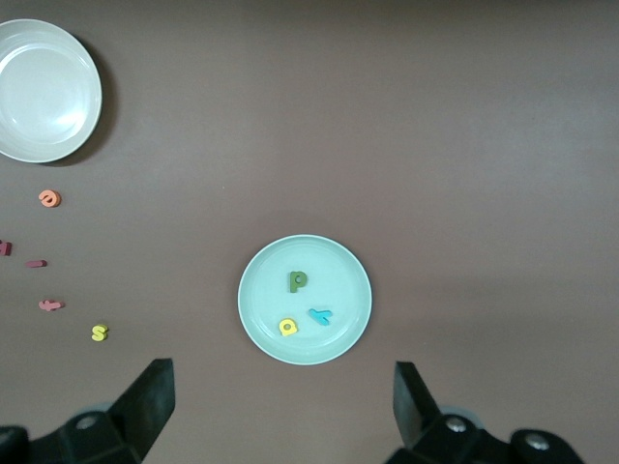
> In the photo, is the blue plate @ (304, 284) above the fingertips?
Yes.
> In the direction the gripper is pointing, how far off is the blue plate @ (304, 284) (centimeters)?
Moving straight along its axis, the tool tip reaches the level of the blue plate @ (304, 284) after 40.2 centimetres.
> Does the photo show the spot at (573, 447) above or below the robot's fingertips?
In the photo, the spot at (573, 447) is below the robot's fingertips.
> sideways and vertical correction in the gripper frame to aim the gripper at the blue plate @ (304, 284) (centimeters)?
The sideways and vertical offset from the gripper's axis to the blue plate @ (304, 284) is 0.3 centimetres right and 6.5 centimetres down.
